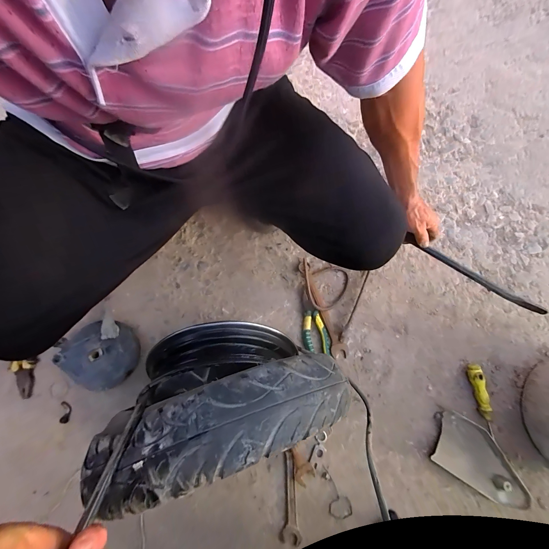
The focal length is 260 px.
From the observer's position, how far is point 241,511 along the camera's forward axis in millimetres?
542

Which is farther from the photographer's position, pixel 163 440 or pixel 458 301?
pixel 458 301

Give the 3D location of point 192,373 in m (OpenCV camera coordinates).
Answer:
(-0.115, 0.139, 0.367)

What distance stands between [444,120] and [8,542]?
113.3 centimetres

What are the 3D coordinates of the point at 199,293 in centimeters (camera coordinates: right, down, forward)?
(-18.9, 4.7, 65.9)

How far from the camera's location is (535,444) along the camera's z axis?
563 mm

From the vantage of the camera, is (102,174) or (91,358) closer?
(102,174)

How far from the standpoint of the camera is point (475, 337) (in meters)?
0.642

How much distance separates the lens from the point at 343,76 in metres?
0.322

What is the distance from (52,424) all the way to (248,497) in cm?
46.2

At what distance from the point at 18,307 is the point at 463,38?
1.436 m

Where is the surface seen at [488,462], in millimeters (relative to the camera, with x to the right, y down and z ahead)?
(462, 406, 565)

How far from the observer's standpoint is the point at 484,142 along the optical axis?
77.6 centimetres

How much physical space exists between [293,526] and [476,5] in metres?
1.684

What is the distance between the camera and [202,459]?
9.54 inches

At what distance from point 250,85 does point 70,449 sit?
30.14 inches

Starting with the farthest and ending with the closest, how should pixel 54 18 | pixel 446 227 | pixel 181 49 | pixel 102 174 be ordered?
pixel 446 227 → pixel 102 174 → pixel 181 49 → pixel 54 18

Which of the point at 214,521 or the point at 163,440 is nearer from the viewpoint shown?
the point at 163,440

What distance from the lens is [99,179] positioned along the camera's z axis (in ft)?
1.274

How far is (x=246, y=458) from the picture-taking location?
24.8 centimetres

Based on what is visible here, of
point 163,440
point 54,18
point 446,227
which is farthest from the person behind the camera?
point 446,227

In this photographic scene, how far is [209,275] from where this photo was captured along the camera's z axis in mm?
667

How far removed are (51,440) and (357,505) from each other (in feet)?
2.211
